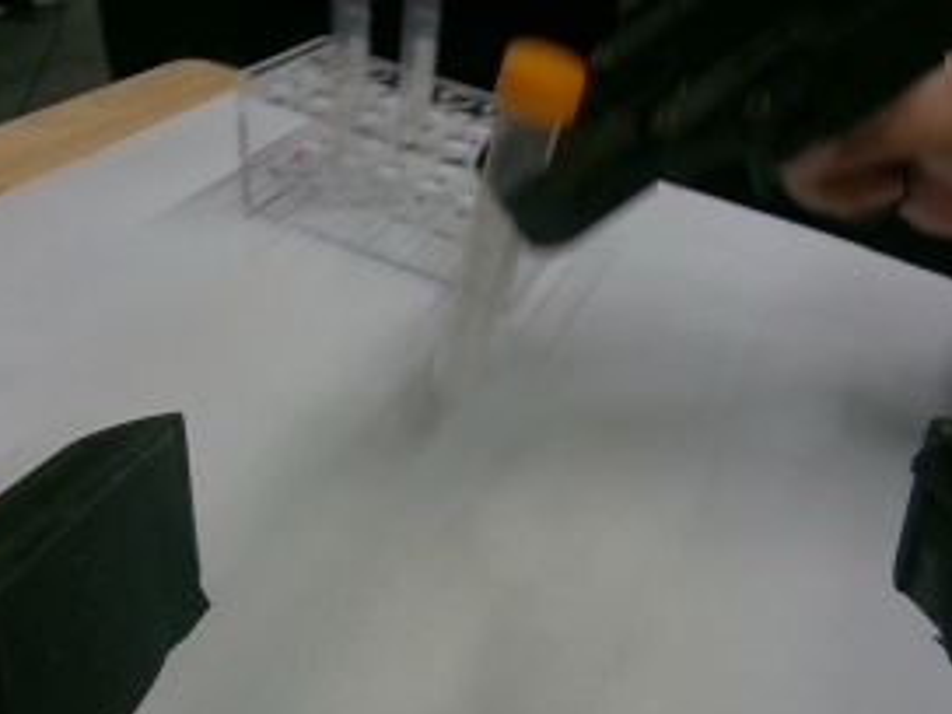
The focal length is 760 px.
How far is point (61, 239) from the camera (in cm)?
36.7
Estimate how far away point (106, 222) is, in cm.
38.5
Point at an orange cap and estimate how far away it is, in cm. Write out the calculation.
Location: (540, 78)
Opposite edges: (501, 67), (580, 94)
Size in pixels = sqrt((580 - 501)^2 + (94 - 67)^2) = 83 px
True size: about 2.1 cm
Distance from the camera = focal length * true size / size in pixels = 760 * 2.1 / 83 = 19.2 cm
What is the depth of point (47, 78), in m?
1.859
